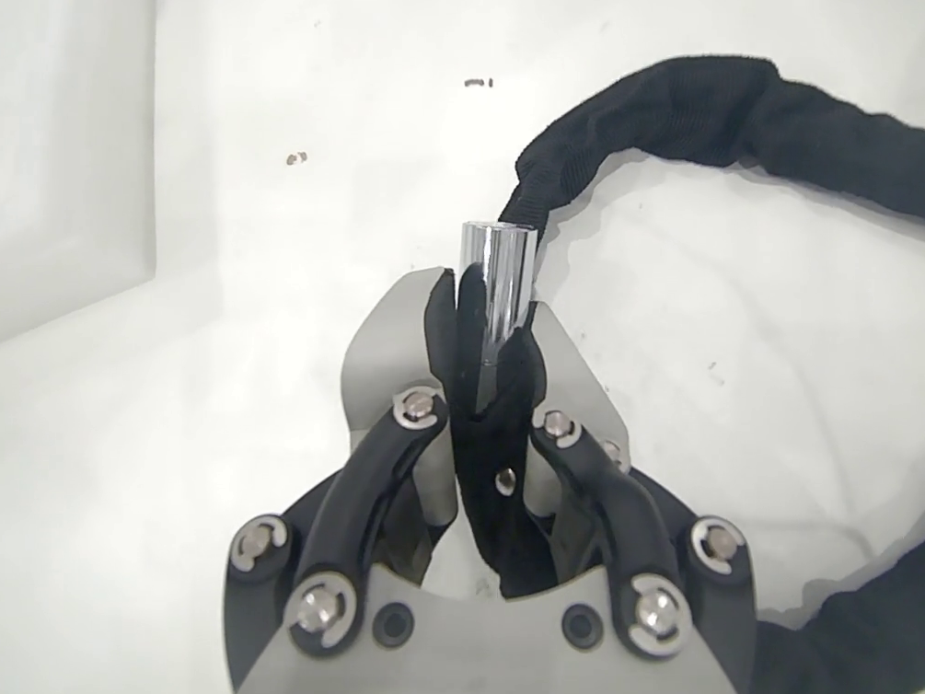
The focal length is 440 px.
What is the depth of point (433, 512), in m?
0.09
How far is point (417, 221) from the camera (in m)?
0.16
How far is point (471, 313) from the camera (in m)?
0.11
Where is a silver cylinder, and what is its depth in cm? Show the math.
Location: (497, 261)
Endpoints: (485, 406), (501, 222)
Size in the image = sqrt((501 - 485)^2 + (406 - 222)^2) = 185 px
True size ≈ 4.6 cm
Distance = focal length * true size / size in the image = 440 * 4.6 / 185 = 10.9 cm
